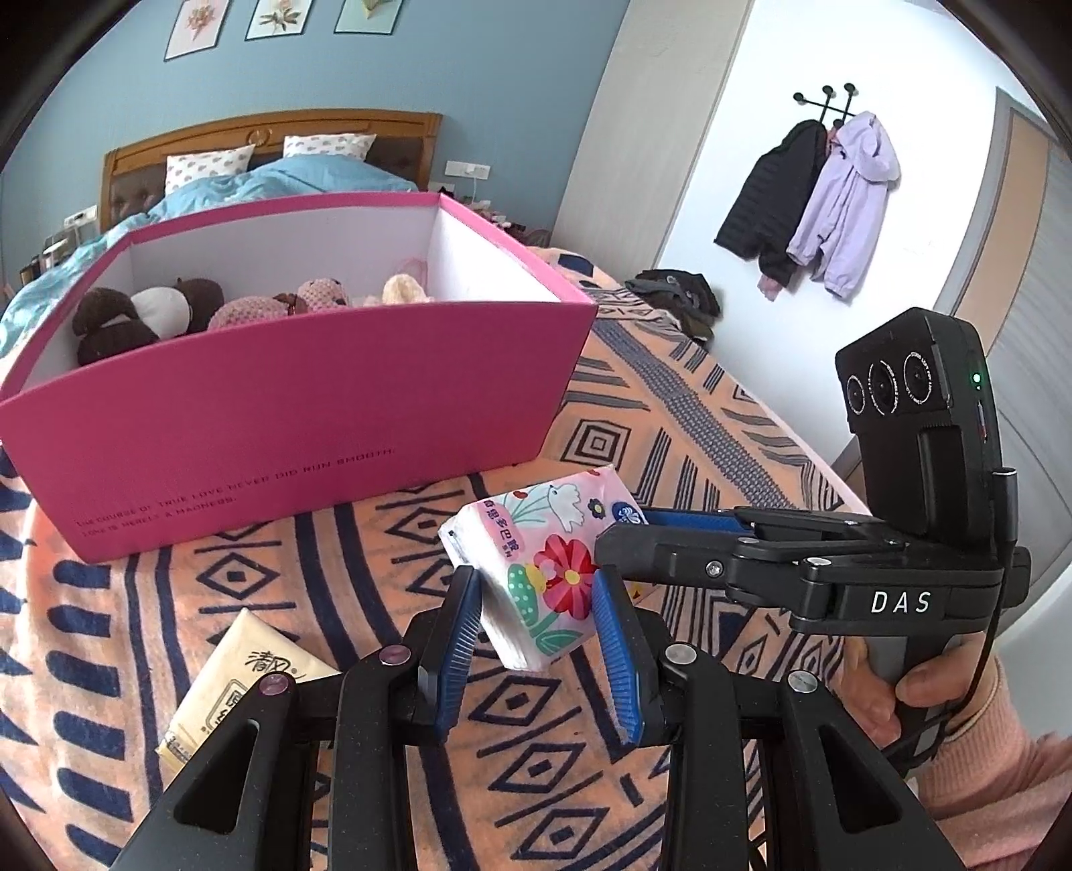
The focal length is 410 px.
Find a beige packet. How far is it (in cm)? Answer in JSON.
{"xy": [251, 648], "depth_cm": 11.2}
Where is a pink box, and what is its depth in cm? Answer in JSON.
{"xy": [214, 421], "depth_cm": 12.0}
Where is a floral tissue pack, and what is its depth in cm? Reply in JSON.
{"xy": [530, 539], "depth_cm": 12.1}
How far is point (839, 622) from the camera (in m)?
0.080
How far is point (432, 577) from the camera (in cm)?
18.3
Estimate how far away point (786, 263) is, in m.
1.096
